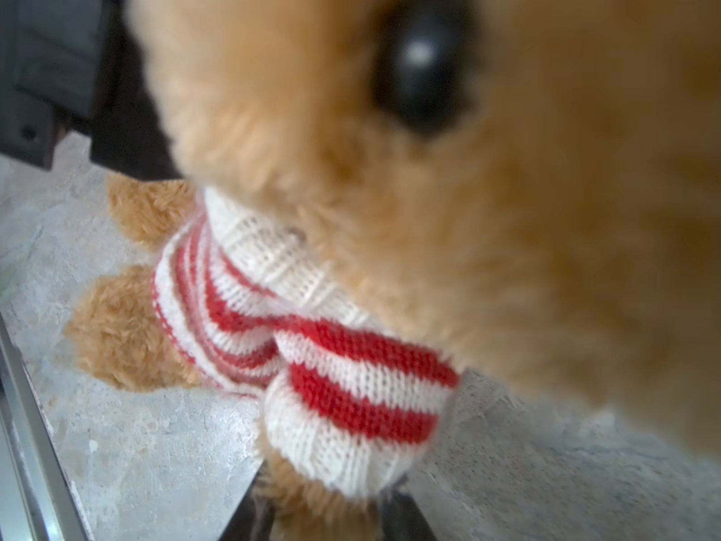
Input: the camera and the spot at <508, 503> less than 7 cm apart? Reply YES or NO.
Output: NO
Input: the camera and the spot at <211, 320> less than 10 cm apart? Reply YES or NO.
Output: YES
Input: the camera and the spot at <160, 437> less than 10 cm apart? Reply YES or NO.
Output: NO
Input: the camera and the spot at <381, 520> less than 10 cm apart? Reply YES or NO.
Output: YES
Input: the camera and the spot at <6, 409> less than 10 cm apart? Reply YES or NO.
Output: NO
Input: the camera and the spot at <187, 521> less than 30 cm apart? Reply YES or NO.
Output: YES
